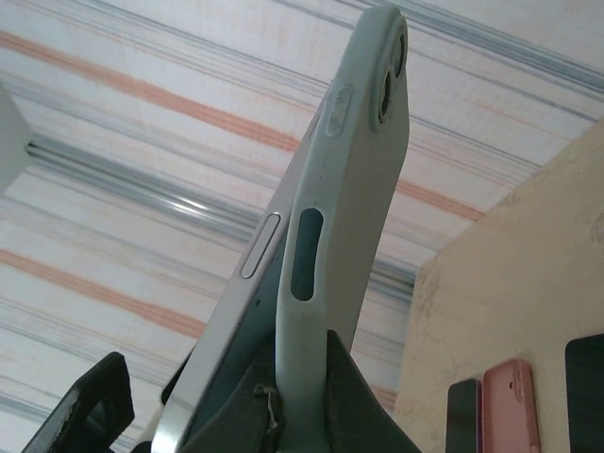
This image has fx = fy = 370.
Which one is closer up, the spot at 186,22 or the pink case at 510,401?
The pink case at 510,401, I think.
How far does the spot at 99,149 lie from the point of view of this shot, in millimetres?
I'd say 824 millimetres.
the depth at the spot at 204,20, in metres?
0.481 metres from the camera.
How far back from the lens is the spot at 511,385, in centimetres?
40.6 centimetres, roughly.
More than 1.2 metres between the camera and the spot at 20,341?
No.
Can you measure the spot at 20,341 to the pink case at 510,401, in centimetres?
They're about 80.9 centimetres apart.
